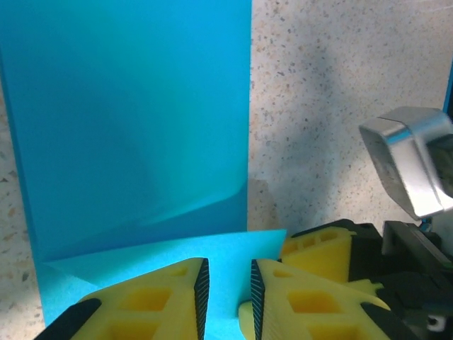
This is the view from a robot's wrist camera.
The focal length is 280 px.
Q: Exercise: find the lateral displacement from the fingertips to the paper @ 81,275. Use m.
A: 0.054 meters to the left
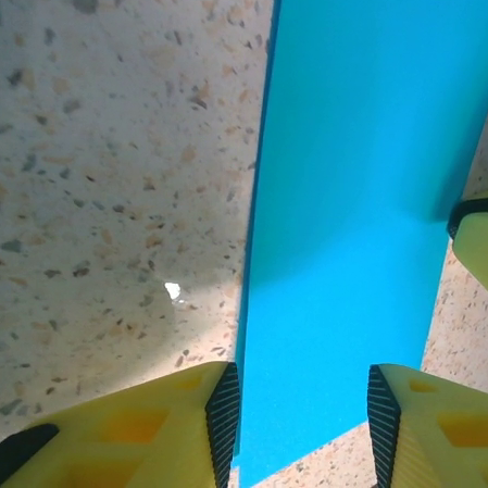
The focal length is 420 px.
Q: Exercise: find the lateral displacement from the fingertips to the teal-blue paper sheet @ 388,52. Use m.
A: 0.022 meters to the right
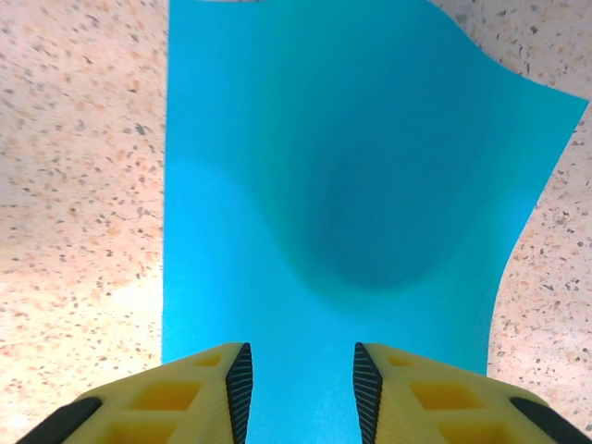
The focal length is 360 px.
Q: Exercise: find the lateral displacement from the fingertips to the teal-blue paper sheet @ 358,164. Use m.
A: 0.024 meters to the right
